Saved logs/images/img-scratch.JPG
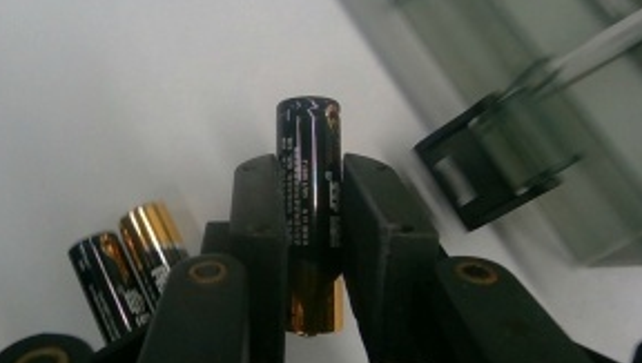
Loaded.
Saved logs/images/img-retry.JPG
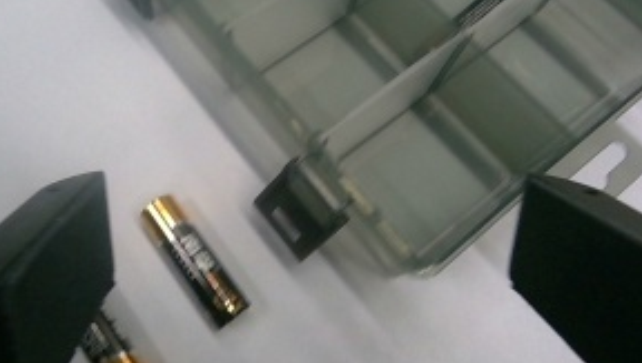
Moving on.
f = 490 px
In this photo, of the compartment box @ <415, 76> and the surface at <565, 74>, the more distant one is the surface at <565, 74>.
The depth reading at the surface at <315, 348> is 168 millimeters.
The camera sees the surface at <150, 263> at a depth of 169 millimeters.
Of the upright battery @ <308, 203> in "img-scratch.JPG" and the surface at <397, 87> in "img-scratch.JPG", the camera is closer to the upright battery @ <308, 203> in "img-scratch.JPG".
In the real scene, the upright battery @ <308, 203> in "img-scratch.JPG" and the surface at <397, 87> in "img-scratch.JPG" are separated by 70 millimeters, point to point.
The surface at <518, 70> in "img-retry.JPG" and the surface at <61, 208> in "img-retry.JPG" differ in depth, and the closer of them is the surface at <61, 208> in "img-retry.JPG".
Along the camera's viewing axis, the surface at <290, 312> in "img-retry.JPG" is 171 millimeters out.
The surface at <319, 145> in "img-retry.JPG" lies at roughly 145 millimeters from the camera.
